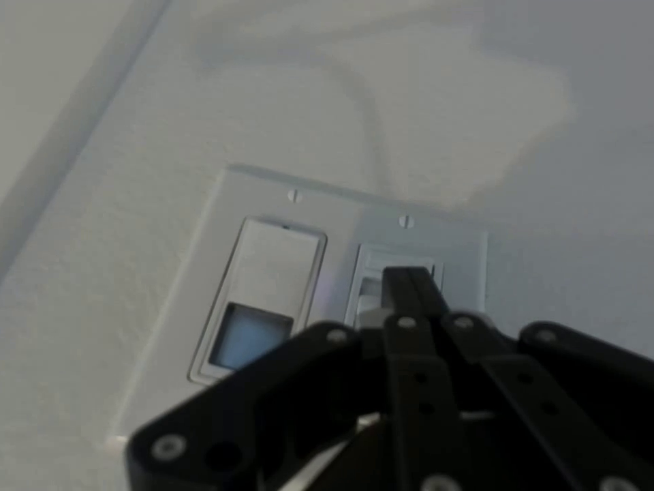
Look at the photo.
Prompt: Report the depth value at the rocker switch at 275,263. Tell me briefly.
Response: 187mm, roughly.

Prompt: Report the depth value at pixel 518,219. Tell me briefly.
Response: 219mm, roughly.

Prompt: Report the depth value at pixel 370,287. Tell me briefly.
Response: 186mm, roughly.

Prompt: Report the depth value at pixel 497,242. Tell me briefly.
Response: 211mm, roughly.

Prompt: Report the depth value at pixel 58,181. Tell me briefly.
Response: 198mm, roughly.

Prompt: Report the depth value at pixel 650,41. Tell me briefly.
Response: 303mm, roughly.

